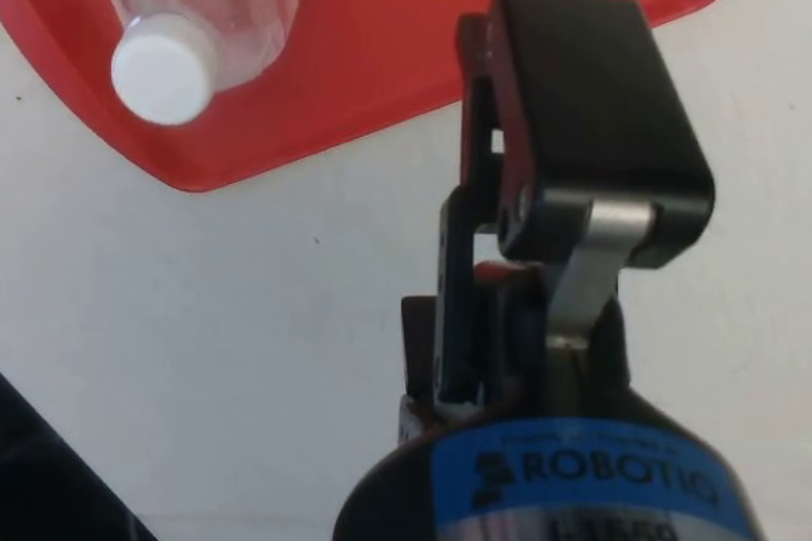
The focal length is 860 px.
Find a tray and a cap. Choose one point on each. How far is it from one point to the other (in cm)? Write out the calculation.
Tray: at (368, 39), depth ≈ 49.6 cm
Cap: at (163, 69), depth ≈ 27.1 cm
Gap across the image ≈ 10.1 cm
Depth gap = 49.6 − 27.1 = 22.5 cm
Distance = √(gap across the image² + depth gap²) = √(10.1² + 22.5²) = 24.7 cm
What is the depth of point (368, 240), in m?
0.586
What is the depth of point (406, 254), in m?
0.592
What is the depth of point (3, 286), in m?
0.632
